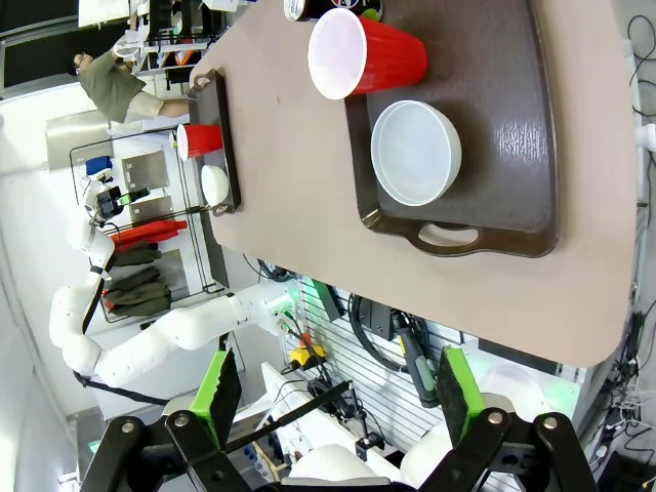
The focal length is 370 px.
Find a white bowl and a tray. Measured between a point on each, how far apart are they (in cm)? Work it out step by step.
White bowl: pixel (415, 140), depth ≈ 41.7 cm
Tray: pixel (486, 79), depth ≈ 33.1 cm
Gap across the image ≈ 7.6 cm
Depth gap = 41.7 − 33.1 = 8.6 cm
Straight-line distance = √(gap across the image² + depth gap²) = √(7.6² + 8.6²) = 11.5 cm
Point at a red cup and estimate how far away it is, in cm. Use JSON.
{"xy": [383, 56], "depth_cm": 32.4}
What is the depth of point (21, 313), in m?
3.08
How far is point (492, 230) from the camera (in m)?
0.38
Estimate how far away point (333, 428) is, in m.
1.05
